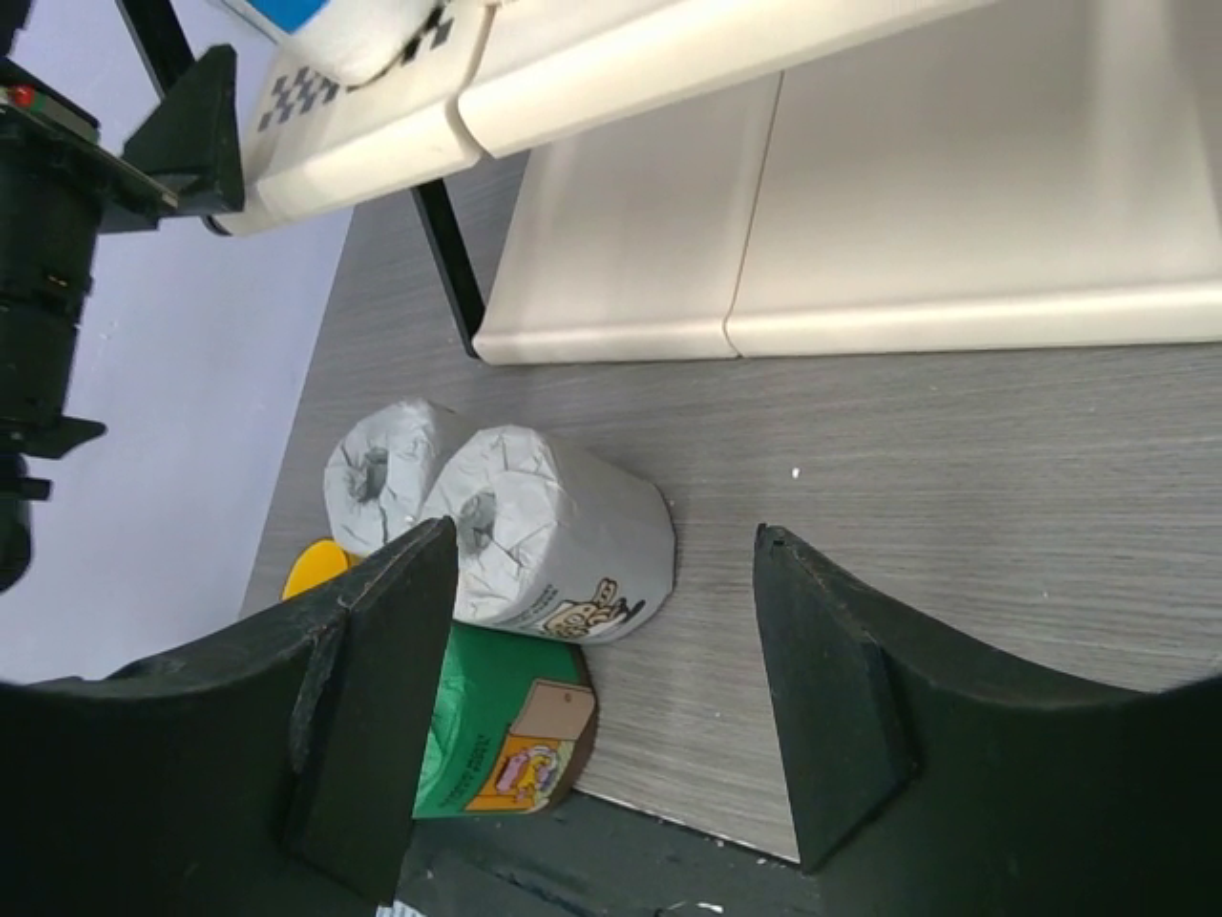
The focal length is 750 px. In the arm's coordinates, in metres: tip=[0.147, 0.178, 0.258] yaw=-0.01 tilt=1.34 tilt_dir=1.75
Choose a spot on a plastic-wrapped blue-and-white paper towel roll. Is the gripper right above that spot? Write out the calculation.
Plastic-wrapped blue-and-white paper towel roll: pixel (566, 539)
Going straight down, the gripper lands at: (960, 670)
Gap right in the image: about -0.141 m
Gap up in the image: about 0.061 m
Image right, in the arm's axes = (cos(yaw), sin(yaw)) = (cos(-0.01), sin(-0.01)) = (1.000, -0.010)
Image up, in the arm's axes = (-sin(yaw), cos(yaw)) = (0.010, 1.000)
Move = gap right * image right + gap up * image up = -0.141 * (1.000, -0.010) + 0.061 * (0.010, 1.000) = (-0.140, 0.062) m
Target = tip + move = (0.147, 0.178) + (-0.140, 0.062) = (0.007, 0.240) m
Length of the move = sqrt((-0.140)^2 + 0.062^2) = 0.153 m
Lined up (within 0.02 m)? 0.153 >= 0.02, so no
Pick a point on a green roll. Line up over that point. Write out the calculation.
Green roll: pixel (510, 734)
Going straight down, the gripper lands at: (960, 670)
Gap right in the image: about -0.202 m
Gap up in the image: about -0.025 m
Image right, in the arm's axes = (cos(yaw), sin(yaw)) = (cos(-0.01), sin(-0.01)) = (1.000, -0.010)
Image up, in the arm's axes = (-sin(yaw), cos(yaw)) = (0.010, 1.000)
Move = gap right * image right + gap up * image up = -0.202 * (1.000, -0.010) + (-0.025) * (0.010, 1.000) = (-0.202, -0.023) m
Target = tip + move = (0.147, 0.178) + (-0.202, -0.023) = (-0.055, 0.155) m
Length of the move = sqrt((-0.202)^2 + (-0.023)^2) = 0.203 m
Lined up before moving (within 0.02 m)? 0.203 >= 0.02, so no
